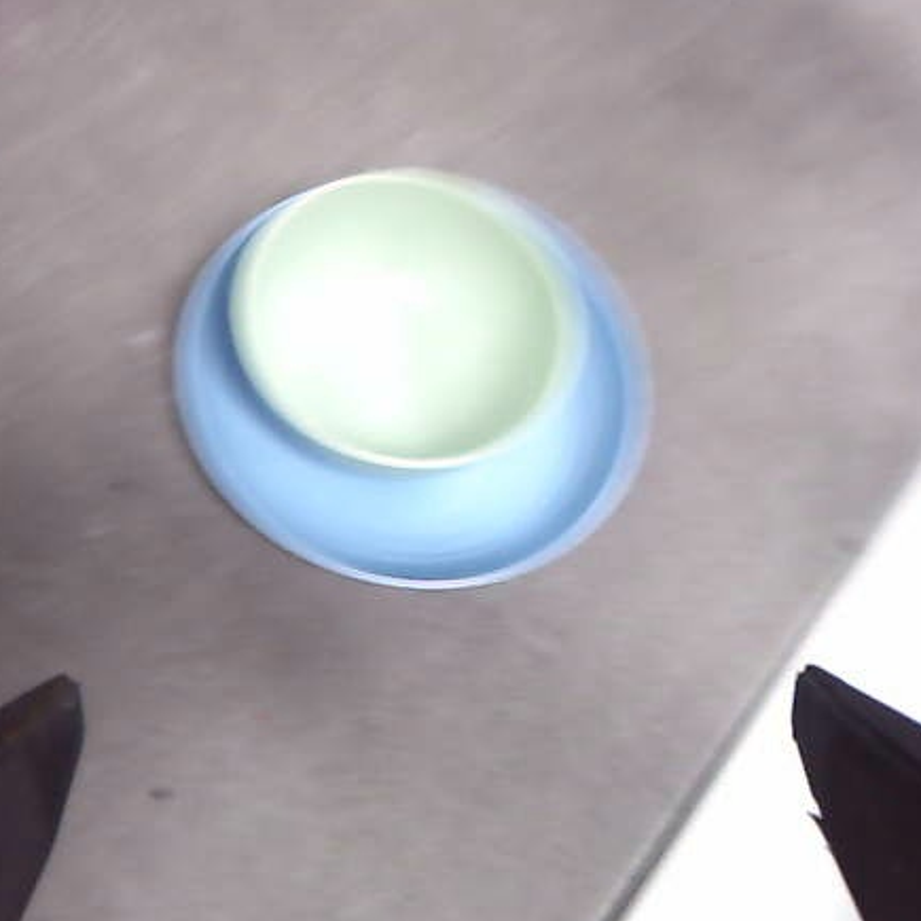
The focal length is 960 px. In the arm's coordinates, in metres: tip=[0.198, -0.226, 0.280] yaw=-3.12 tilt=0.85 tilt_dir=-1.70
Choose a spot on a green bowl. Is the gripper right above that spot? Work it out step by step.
Green bowl: at (409, 329)
Going straight down, the gripper lands at: (329, 876)
Offset right in the picture ≈ 0.026 m
Offset up in the picture ≈ 0.235 m
Picture right, in the arm's axes = (cos(yaw), sin(yaw)) = (cos(-3.12), sin(-3.12)) = (-1.000, -0.022)
Picture up, in the arm's axes = (-sin(yaw), cos(yaw)) = (0.022, -1.000)
Move = offset right × picture right + offset up × picture up = 0.026 × (-1.000, -0.022) + 0.235 × (0.022, -1.000) = (-0.021, -0.236) m
Goal = tip + move = (0.198, -0.226) + (-0.021, -0.236) = (0.177, -0.462) m
Distance to move = √((-0.021)² + (-0.236)²) = 0.237 m
Lined up (within 0.02 m)? 0.237 ≥ 0.02, so no
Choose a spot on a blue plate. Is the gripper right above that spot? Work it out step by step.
Blue plate: at (490, 519)
Going straight down, the gripper lands at: (329, 876)
Offset right in the picture ≈ 0.062 m
Offset up in the picture ≈ 0.142 m
Picture right, in the arm's axes = (cos(yaw), sin(yaw)) = (cos(-3.12), sin(-3.12)) = (-1.000, -0.022)
Picture up, in the arm's axes = (-sin(yaw), cos(yaw)) = (0.022, -1.000)
Move = offset right × picture right + offset up × picture up = 0.062 × (-1.000, -0.022) + 0.142 × (0.022, -1.000) = (-0.059, -0.143) m
Goal = tip + move = (0.198, -0.226) + (-0.059, -0.143) = (0.139, -0.369) m
Distance to move = √((-0.059)² + (-0.143)²) = 0.155 m
Lined up (within 0.02 m)? 0.155 ≥ 0.02, so no
